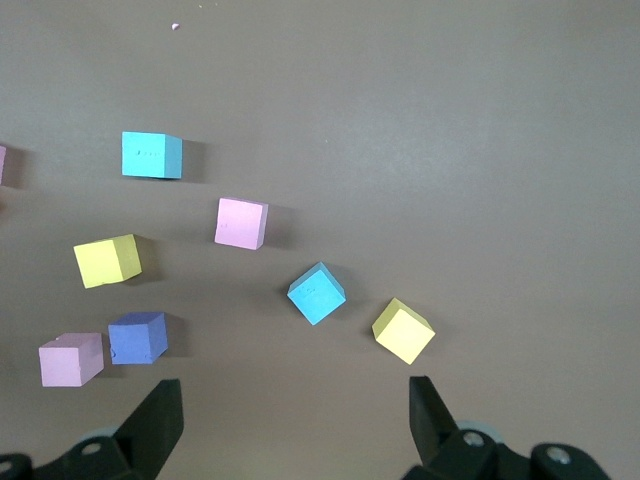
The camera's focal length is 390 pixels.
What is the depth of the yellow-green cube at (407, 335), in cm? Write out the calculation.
Actual size ≈ 7.7 cm
Edges: (381, 315), (424, 347)
Apparent size = √((424 − 381)² + (347 − 315)²) = 54 px
Depth = focal length × actual size / apparent size = 390 × 7.7 / 54 = 55.6 cm
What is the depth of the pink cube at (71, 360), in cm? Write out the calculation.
Actual size ≈ 8.2 cm
Edges: (71, 333), (71, 386)
Apparent size = 386 − 333 = 53 px
Depth = focal length × actual size / apparent size = 390 × 8.2 / 53 = 60.3 cm
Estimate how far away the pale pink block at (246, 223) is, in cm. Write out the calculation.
Actual size ≈ 6.5 cm
Edges: (217, 220), (264, 226)
Apparent size = √((264 − 217)² + (226 − 220)²) = 47 px
Depth = focal length × actual size / apparent size = 390 × 6.5 / 47 = 53.9 cm
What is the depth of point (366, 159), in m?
0.575
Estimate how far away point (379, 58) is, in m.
0.554
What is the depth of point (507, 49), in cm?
54.8
